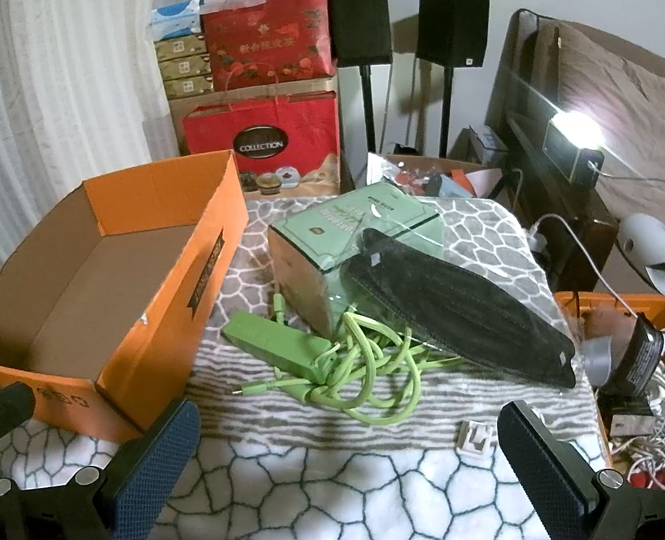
Operator: Let me know the depth of the spot at pixel (149, 264). Use m.
Robot: 0.381 metres.
Operator: Check if the spot at pixel (480, 16) is closer to camera than the spot at pixel (495, 56). True or false?
Robot: True.
Operator: I'd like the distance from the camera to the spot at pixel (340, 89). Use m.
Robot: 1.004 metres.
Operator: Can you tell how far the spot at pixel (401, 347) is from the camera (m)?
Robot: 0.236 metres.
Operator: Depth check: is the spot at pixel (304, 174) in front of the spot at pixel (367, 347) from the camera's point of view? True or false?
Robot: False.
